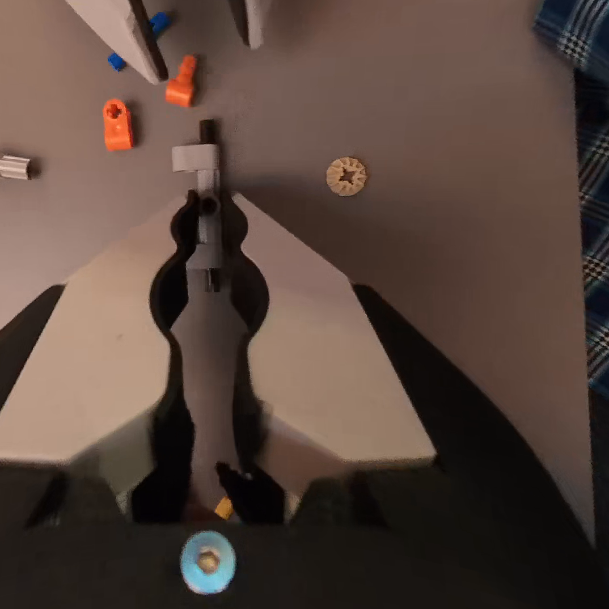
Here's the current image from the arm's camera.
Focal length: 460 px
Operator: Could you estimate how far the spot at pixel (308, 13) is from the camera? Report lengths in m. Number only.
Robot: 0.142
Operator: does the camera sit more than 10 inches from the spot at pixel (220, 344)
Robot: No
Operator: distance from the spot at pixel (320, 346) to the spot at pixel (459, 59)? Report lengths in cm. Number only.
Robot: 12.1
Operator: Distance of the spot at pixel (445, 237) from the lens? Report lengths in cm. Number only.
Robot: 16.3
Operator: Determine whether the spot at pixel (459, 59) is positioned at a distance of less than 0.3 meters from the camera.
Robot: Yes
